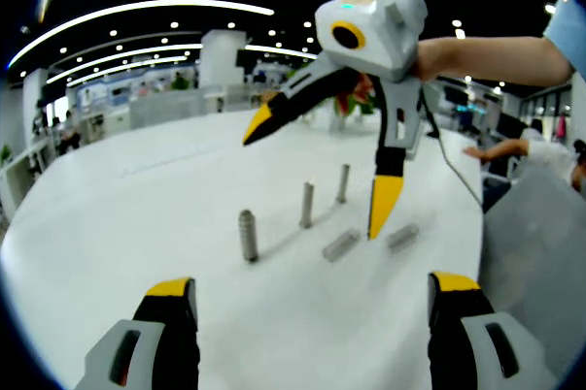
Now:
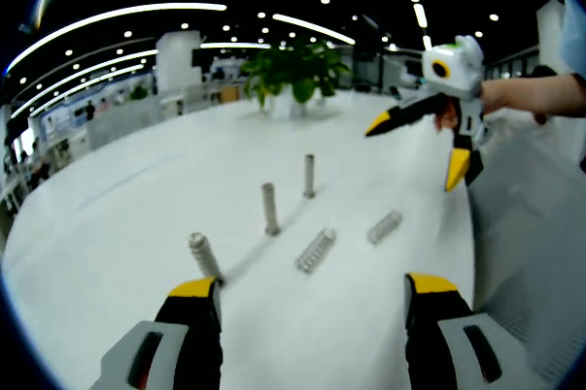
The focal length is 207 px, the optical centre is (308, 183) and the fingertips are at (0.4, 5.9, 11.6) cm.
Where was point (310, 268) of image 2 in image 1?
[334, 259]
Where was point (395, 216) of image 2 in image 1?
[413, 229]
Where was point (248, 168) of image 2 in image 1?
[286, 169]
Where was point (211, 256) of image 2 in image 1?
[254, 233]
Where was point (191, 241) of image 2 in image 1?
[241, 215]
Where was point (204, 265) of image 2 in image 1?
[247, 239]
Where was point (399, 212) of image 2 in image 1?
[418, 226]
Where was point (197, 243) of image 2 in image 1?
[246, 218]
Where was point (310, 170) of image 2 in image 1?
[345, 178]
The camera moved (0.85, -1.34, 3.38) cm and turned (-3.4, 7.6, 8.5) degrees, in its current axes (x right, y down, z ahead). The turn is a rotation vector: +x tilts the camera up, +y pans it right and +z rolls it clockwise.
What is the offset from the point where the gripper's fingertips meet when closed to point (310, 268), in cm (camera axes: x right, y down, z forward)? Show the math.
Same point in image 1: (334, 259)
Lens distortion: small
Without the rotation = (334, 259) rotated by (3.4, -7.6, -8.5) degrees = (316, 242)
Parallax in y = 242 - 268 = -26 px
Pixels from centre = 242 - 183 = 59 px
Depth = (focal length * move down - pixels from centre * move ahead) / parallax = (207 * (-1.34) - 59 * 3.38) / (-26) = (-277.38 - 199.42) / (-26) = -476.8 / (-26) = 18.3 cm
Right of the camera: about 0.2 cm
Down from the camera: about 8.0 cm
Offset = (right, down, depth) - fingertips = (0.2, 8.0, 18.3) - (0.4, 5.9, 11.6) = (-0.2, 2.1, 6.7) cm
Between the fingers? no
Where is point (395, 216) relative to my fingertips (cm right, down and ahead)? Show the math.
Same point in image 1: (413, 229)
Lens distortion: large, but it mostly cancels out here
Without the rotation = (413, 229) rotated by (3.4, -7.6, -8.5) degrees = (384, 201)
Parallax in y = 201 - 216 = -15 px
Pixels from centre = 201 - 183 = 18 px
Depth = (focal length * move down - pixels from centre * move ahead) / parallax = (207 * (-1.34) - 18 * 3.38) / (-15) = (-277.38 - 60.84) / (-15) = -338.22 / (-15) = 22.5 cm
Right of the camera: about 10.1 cm
Down from the camera: about 3.9 cm
Offset = (right, down, depth) - fingertips = (10.1, 3.9, 22.5) - (0.4, 5.9, 11.6) = (9.7, -2.0, 10.9) cm
Between the fingers? no
